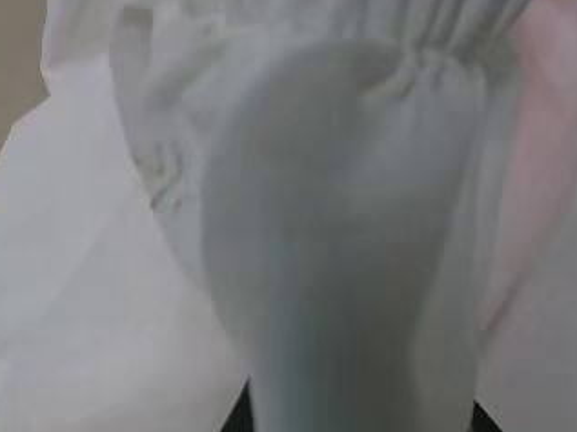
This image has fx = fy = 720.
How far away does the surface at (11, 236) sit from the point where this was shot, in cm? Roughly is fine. 22 centimeters
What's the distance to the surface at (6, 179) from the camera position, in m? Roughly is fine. 0.22 meters
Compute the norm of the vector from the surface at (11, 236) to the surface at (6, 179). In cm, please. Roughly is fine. 2 centimeters
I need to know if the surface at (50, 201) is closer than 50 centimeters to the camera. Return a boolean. true
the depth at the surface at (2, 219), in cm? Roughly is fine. 22 centimeters
